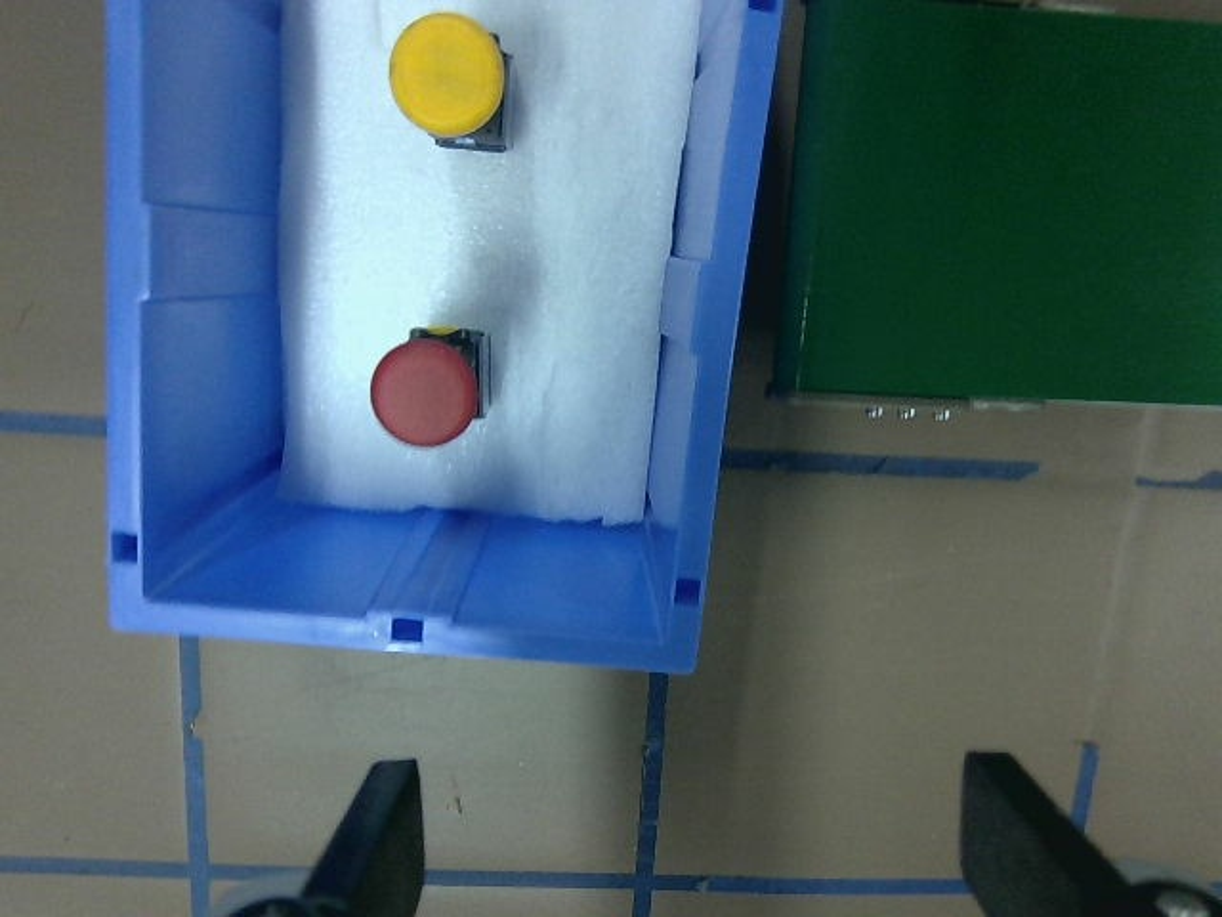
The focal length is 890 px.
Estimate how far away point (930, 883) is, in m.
0.497
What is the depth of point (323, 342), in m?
0.384
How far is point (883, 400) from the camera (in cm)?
35.6
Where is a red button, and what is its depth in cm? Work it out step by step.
Position in the image: (426, 390)
Endpoints: (386, 354), (463, 431)
Span in pixels = sqrt((463 - 386)**2 + (431 - 354)**2) = 109 px
True span ~ 3.8 cm
Distance from the camera = focal length * true span / span in pixels = 890 * 3.8 / 109 = 31.0 cm
